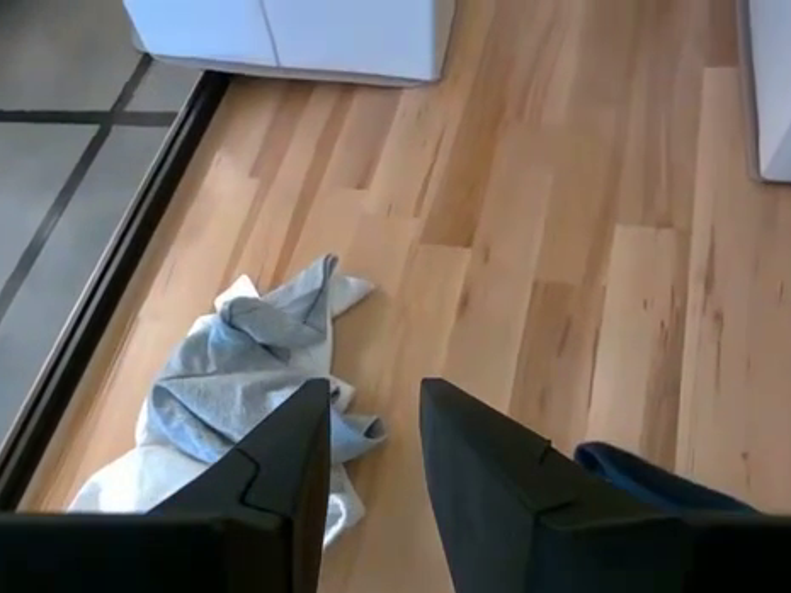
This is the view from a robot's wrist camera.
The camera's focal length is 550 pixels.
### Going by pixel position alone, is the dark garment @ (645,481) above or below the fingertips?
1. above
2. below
2.

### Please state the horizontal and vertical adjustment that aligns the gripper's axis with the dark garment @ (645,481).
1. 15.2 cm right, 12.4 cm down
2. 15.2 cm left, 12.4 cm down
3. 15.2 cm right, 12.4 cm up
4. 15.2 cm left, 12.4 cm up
1.

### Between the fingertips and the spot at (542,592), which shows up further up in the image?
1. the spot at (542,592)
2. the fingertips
2.

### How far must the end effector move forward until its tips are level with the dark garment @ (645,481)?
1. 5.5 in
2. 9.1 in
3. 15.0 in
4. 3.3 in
1.

